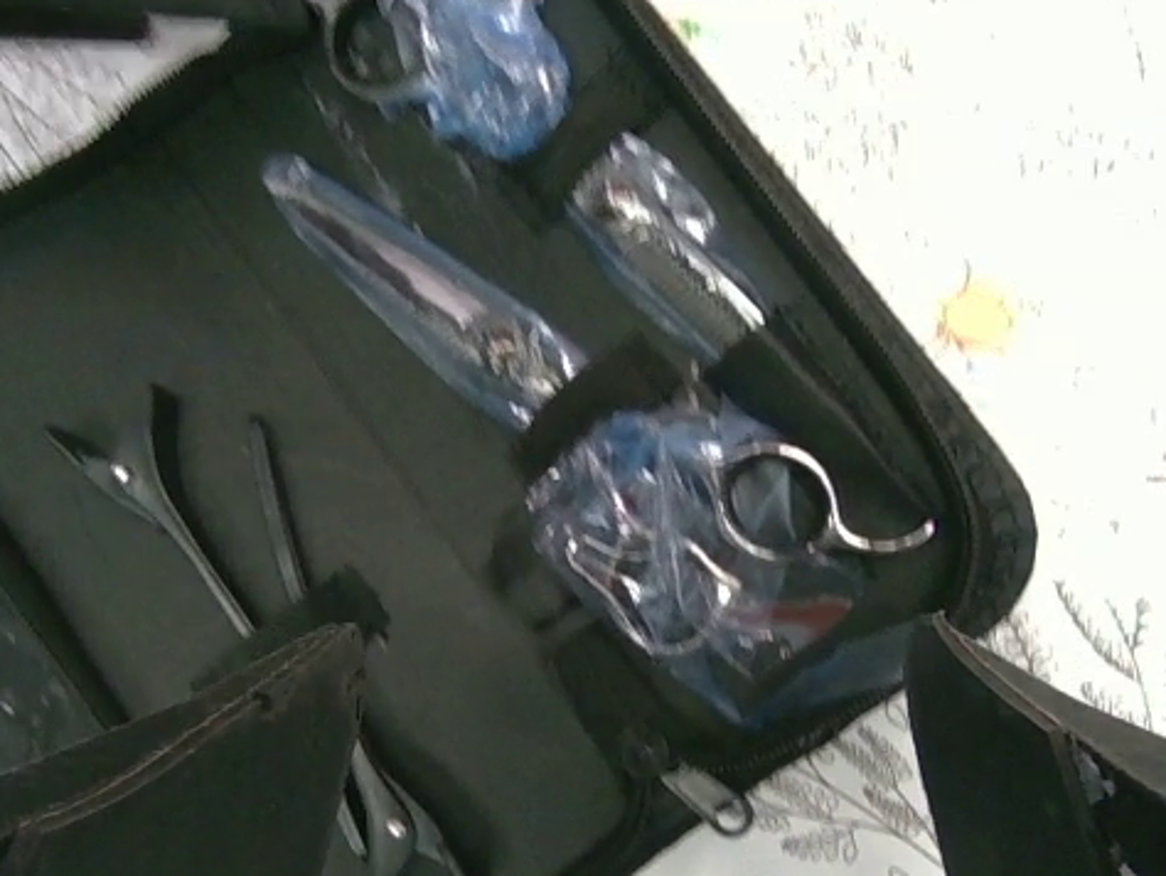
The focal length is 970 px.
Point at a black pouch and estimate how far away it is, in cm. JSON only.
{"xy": [136, 269], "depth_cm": 23.3}
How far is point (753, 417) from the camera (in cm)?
20.5
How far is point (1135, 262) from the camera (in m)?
0.19
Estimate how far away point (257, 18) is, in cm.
19.3
